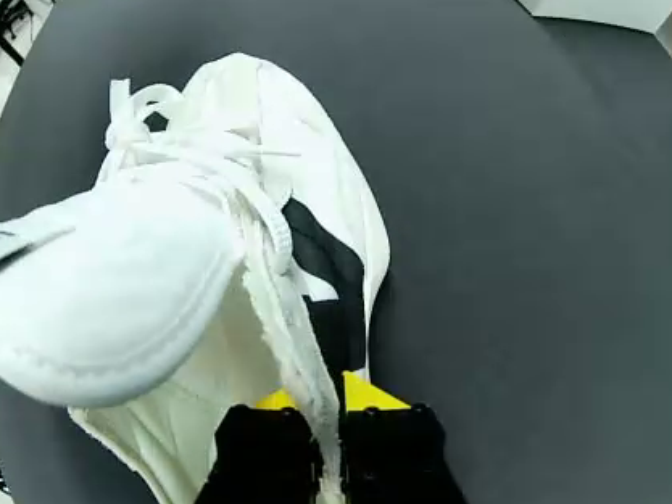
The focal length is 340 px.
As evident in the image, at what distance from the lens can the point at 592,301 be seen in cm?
17.9

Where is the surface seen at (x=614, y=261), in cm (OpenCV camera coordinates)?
(20.3, 0.7, 18.5)

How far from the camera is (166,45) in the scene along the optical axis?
0.855 ft

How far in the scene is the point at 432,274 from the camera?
19.1 cm

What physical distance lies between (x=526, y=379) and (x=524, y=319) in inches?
1.46

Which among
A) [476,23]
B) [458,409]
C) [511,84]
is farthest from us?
[476,23]

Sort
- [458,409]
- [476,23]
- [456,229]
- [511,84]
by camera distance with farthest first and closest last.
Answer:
[476,23] → [511,84] → [456,229] → [458,409]

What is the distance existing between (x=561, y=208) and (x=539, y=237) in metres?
0.033

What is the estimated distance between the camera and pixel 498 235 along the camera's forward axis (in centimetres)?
19.5

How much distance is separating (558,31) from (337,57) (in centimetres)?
25.2

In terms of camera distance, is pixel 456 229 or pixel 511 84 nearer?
pixel 456 229

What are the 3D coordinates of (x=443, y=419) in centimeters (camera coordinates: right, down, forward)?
(6.2, 9.6, 16.9)

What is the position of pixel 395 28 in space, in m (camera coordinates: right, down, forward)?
(0.053, -0.196, 0.246)

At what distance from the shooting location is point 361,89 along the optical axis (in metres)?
0.228

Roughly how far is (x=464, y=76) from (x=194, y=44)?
24.5 centimetres

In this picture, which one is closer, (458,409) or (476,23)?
(458,409)

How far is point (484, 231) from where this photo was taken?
19.6cm

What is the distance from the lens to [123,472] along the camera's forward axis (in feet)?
0.542

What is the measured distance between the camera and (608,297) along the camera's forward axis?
179 millimetres

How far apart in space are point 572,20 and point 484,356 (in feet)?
1.282

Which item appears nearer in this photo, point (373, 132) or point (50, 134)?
point (373, 132)

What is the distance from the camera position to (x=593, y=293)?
0.181 metres

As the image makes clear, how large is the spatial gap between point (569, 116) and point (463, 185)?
134 mm
